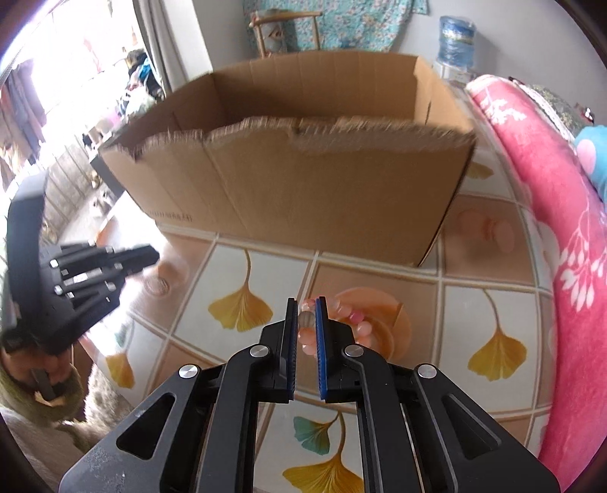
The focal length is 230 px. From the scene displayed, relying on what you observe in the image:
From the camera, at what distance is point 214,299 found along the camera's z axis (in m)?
0.17

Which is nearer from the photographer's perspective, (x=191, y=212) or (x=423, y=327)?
(x=423, y=327)

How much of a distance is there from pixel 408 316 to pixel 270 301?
98mm

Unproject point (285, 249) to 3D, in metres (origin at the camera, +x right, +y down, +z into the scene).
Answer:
(-0.020, 0.001, 0.187)

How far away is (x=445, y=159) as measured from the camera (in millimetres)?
82

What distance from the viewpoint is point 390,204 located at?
117 millimetres

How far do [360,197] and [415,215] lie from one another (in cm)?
3.2

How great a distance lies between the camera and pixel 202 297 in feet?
0.57

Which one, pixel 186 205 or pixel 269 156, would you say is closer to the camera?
pixel 269 156

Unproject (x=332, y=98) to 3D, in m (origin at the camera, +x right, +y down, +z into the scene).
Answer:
(0.030, -0.198, 0.259)

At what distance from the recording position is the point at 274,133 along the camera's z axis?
0.10 m

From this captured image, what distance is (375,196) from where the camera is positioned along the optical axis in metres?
0.12

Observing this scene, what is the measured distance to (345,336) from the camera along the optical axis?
8.8 cm

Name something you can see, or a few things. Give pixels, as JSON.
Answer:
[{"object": "pink flowered blanket", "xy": [549, 197]}, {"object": "pink bead bracelet", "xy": [354, 321]}]

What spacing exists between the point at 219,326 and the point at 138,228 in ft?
0.62

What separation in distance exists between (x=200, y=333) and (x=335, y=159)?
15.3cm

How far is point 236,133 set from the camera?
10.1 cm

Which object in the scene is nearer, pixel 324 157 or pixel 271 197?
pixel 324 157
